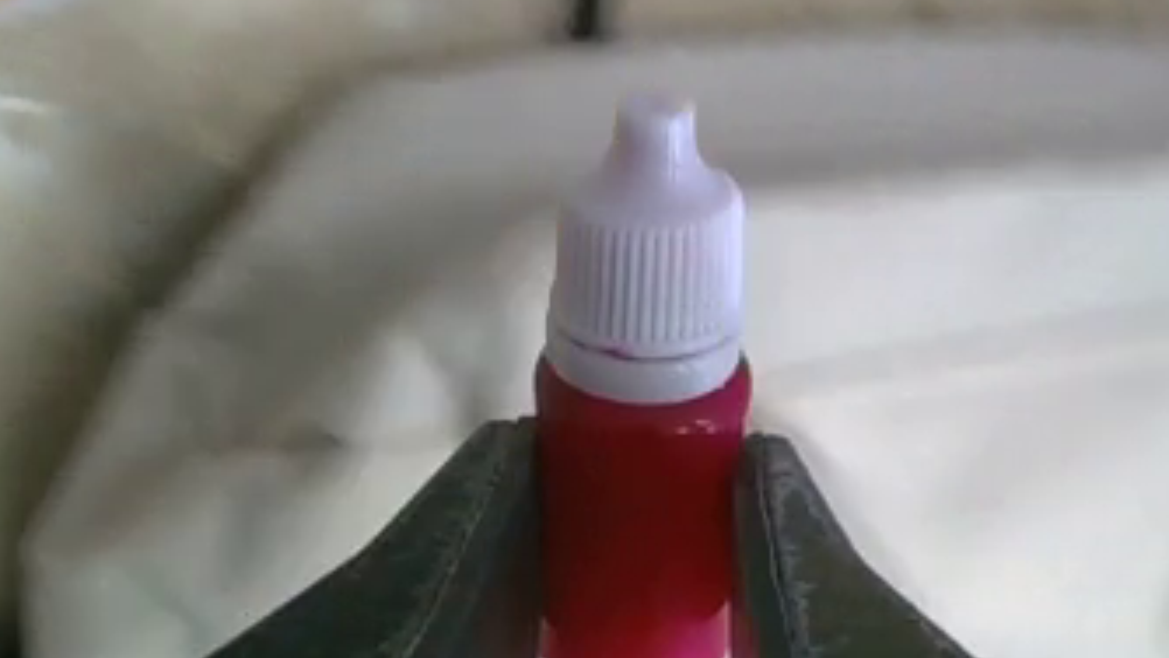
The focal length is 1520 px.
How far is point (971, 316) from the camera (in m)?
0.251
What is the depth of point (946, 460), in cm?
24.7
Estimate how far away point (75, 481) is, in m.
0.209
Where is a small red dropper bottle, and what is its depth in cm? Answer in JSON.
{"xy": [638, 386], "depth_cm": 12.2}
